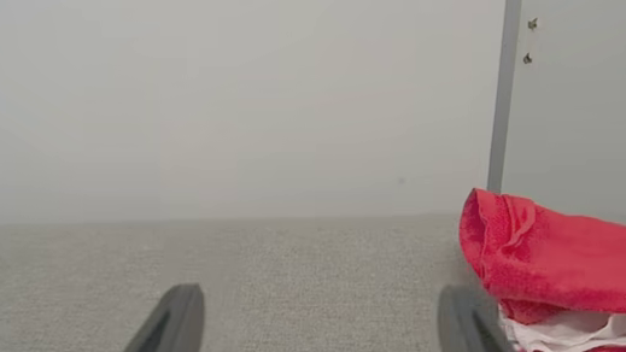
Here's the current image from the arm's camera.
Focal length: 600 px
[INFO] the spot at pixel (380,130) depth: 68.1 cm
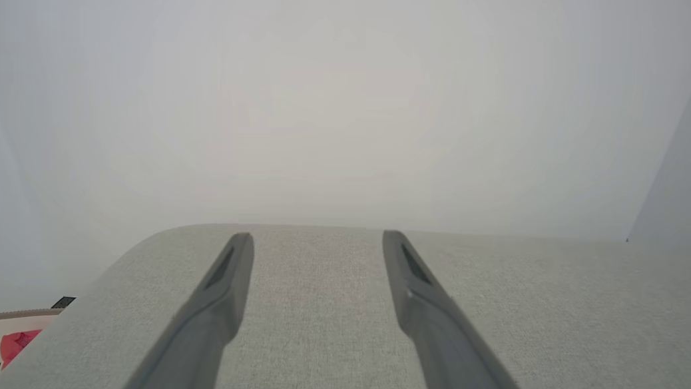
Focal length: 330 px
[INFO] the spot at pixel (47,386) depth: 24.0 cm
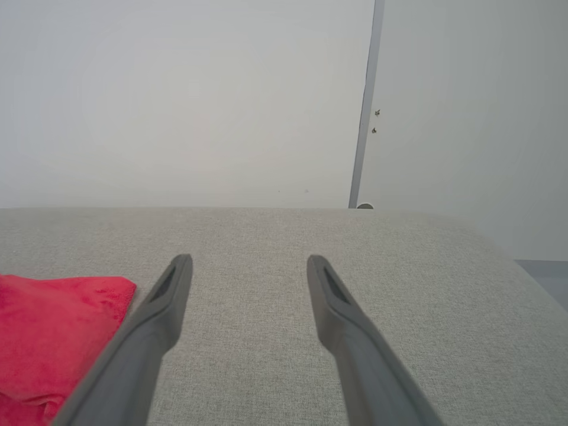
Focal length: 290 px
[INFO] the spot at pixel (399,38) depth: 62.4 cm
